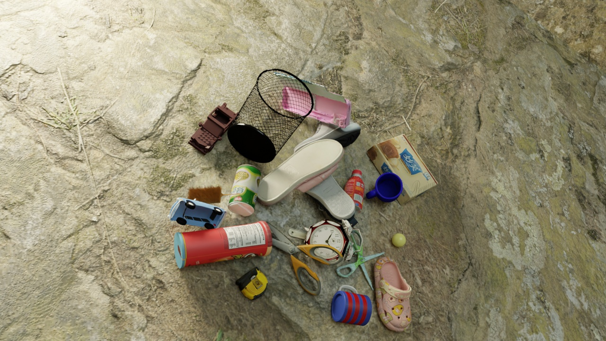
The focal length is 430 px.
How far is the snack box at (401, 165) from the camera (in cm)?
142.1
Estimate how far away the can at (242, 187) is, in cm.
112.5
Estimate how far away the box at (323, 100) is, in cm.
126.9
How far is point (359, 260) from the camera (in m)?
1.18
